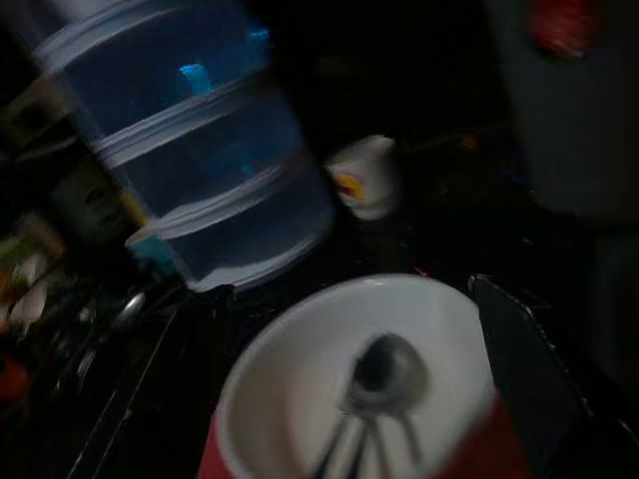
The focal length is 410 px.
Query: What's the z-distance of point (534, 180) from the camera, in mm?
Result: 368
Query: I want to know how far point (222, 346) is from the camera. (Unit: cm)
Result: 9.0
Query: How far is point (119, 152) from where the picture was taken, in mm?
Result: 448
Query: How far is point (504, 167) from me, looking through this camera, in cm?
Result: 47.5
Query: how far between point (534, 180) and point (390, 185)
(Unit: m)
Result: 0.178
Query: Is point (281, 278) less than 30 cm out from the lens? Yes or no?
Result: No
